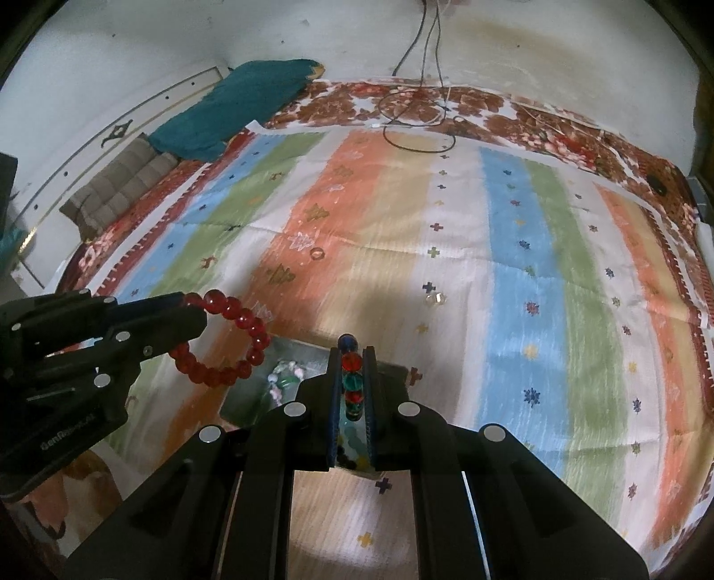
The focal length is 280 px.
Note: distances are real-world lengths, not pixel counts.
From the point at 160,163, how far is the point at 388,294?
797mm

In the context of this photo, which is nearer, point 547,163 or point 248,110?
point 547,163

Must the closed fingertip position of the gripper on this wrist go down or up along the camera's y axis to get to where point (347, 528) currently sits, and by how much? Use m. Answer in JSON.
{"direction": "down", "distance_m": 0.170}

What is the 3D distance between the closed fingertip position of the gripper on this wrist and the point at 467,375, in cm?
17.9

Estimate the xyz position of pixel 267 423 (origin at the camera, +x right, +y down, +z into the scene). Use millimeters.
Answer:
(-26, 38, 71)

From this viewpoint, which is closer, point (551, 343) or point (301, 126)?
point (551, 343)

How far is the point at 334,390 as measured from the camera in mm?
90

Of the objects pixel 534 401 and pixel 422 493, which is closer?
pixel 422 493

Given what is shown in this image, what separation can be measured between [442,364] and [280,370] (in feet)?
0.554

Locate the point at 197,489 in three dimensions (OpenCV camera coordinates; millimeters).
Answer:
(-37, 46, 44)

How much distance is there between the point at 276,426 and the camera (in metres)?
0.070

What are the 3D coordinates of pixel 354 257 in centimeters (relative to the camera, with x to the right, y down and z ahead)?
(-0.2, -4.7, 36.8)

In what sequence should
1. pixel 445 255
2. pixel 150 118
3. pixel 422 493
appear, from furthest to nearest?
pixel 150 118 → pixel 445 255 → pixel 422 493

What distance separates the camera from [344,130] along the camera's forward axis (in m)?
0.624

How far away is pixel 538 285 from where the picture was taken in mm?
310

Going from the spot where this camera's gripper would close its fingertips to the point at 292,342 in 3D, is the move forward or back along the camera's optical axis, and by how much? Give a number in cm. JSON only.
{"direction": "forward", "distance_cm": 10.4}

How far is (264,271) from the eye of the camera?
0.359 m

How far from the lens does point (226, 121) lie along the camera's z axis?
2.097ft

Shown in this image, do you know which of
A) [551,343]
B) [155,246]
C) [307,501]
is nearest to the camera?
[307,501]

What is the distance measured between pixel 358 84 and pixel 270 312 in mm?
902

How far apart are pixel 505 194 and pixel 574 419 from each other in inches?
15.48

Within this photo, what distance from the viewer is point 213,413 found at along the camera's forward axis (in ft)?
0.803

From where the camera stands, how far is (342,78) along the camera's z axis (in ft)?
2.670

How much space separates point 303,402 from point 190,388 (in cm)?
25.6

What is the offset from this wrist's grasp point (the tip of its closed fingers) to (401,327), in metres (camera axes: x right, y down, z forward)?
(0.050, 0.003, 0.173)

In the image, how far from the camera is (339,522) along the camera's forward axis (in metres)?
0.178

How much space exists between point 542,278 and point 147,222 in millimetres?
773
